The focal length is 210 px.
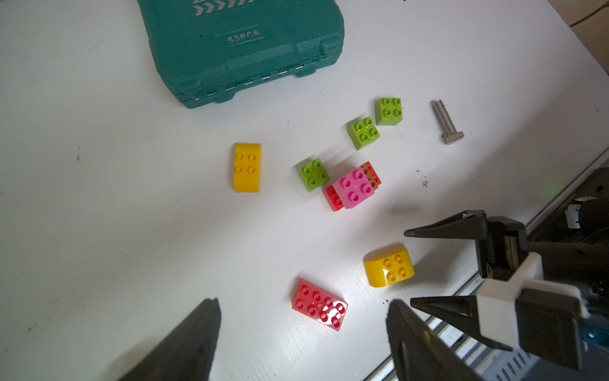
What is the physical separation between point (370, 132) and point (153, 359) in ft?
0.964

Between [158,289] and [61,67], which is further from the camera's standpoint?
[61,67]

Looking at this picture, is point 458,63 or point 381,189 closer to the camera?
point 381,189

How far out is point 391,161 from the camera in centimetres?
31.3

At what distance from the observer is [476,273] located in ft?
0.986

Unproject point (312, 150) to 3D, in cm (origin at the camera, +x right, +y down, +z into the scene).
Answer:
(1.2, -5.3, 30.4)

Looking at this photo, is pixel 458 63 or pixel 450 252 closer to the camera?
pixel 450 252

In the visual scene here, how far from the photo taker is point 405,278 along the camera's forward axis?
275 millimetres

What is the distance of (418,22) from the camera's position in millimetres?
353

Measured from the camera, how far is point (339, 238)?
28.9 cm

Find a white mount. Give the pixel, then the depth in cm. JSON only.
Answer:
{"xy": [497, 304], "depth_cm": 15.9}

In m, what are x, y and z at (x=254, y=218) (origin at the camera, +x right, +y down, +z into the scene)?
(-0.066, 0.035, 0.283)

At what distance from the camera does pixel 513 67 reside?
357 millimetres

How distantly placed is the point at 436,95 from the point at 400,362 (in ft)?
1.205

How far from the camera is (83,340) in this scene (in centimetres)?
24.6

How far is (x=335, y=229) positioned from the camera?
0.953 feet

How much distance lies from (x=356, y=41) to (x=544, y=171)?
0.354 meters

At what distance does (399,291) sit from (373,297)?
3.7 cm
